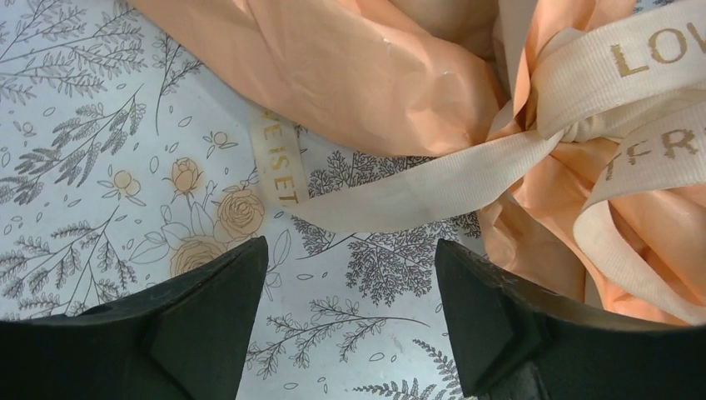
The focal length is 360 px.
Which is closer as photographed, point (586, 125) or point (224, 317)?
point (224, 317)

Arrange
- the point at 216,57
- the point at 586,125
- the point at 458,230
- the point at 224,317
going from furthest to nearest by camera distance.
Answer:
the point at 458,230 → the point at 216,57 → the point at 586,125 → the point at 224,317

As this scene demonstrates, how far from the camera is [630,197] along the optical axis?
12.9 centimetres

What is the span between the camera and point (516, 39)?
0.108 m

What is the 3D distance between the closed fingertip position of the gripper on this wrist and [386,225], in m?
0.019

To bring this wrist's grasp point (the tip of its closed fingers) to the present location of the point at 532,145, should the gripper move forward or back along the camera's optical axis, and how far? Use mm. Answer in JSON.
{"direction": "back", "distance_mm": 22}

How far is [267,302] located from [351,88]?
0.422 ft

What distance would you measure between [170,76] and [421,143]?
0.155 m

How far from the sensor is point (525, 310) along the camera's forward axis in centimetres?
7.5

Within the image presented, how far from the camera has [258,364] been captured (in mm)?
202

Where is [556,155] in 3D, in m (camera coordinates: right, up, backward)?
(0.078, 0.019, -0.138)

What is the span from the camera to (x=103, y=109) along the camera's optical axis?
0.682ft

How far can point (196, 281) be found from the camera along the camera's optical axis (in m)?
0.096

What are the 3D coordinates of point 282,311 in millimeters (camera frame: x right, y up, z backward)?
(-40, -60, -201)

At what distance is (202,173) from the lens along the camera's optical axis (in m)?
0.204

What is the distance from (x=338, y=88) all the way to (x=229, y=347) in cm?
9.7

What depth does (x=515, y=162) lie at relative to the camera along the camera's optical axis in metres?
0.129

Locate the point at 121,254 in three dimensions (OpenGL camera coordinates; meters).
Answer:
(-0.136, -0.030, -0.208)

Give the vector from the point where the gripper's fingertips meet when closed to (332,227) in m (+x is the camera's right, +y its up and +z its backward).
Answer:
(-0.008, 0.007, -0.020)

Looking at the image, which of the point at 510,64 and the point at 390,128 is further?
the point at 390,128

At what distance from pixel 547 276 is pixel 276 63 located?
14.4 cm

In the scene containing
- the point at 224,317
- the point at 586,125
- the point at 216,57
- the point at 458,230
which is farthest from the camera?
the point at 458,230

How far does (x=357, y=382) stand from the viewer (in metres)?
0.198

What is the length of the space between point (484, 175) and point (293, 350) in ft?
0.463

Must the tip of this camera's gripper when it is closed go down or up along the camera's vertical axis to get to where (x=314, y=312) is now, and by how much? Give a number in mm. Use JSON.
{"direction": "down", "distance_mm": 41}

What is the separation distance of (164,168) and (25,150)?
88mm

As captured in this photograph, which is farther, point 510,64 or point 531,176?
point 531,176
